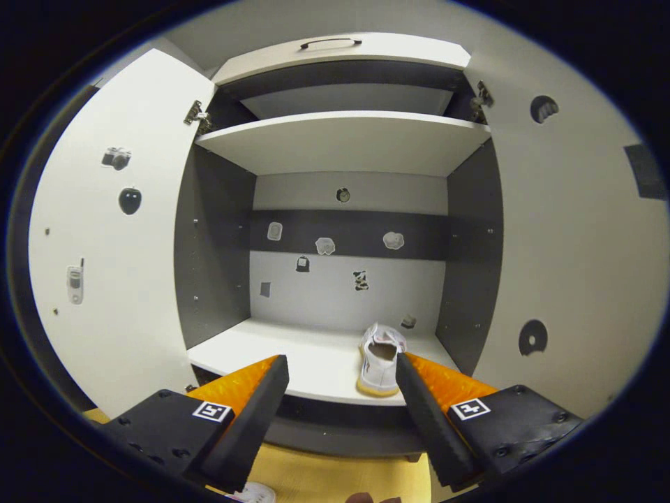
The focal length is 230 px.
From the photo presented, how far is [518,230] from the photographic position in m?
0.190

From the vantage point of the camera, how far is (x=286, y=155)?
413 mm

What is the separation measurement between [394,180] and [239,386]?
0.540 metres

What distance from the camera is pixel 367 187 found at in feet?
1.712

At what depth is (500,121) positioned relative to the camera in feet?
0.610

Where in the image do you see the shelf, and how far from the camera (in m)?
[319, 365], 0.351 m

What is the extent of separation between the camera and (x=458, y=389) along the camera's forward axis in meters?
0.078

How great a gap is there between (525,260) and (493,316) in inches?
3.65

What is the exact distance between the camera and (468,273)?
350 mm

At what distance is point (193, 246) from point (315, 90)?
433 millimetres

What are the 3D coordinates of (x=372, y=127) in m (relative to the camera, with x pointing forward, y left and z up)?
(0.284, -0.054, 0.211)

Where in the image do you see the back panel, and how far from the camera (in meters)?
(339, 279), 0.536 meters

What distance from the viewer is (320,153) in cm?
40.2

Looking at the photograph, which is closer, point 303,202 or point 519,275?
point 519,275

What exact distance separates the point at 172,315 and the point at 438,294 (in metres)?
0.561

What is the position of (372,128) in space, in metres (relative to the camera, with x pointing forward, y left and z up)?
(0.289, -0.055, 0.211)

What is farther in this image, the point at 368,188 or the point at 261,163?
the point at 368,188

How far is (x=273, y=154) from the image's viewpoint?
0.406 m
